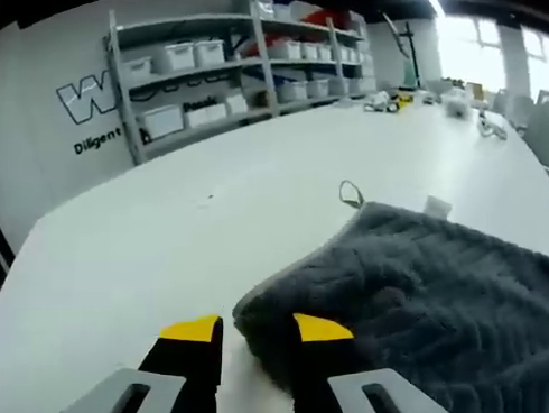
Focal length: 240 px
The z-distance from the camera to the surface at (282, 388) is 0.12 meters.
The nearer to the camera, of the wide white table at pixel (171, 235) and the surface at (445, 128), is the wide white table at pixel (171, 235).
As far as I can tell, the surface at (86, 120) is 1.87 meters from the camera.
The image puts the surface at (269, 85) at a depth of 2.47 meters.
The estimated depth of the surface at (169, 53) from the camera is 1.66 meters.
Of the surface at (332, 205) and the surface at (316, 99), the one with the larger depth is the surface at (316, 99).
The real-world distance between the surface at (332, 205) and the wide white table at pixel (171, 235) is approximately 0.23 meters.
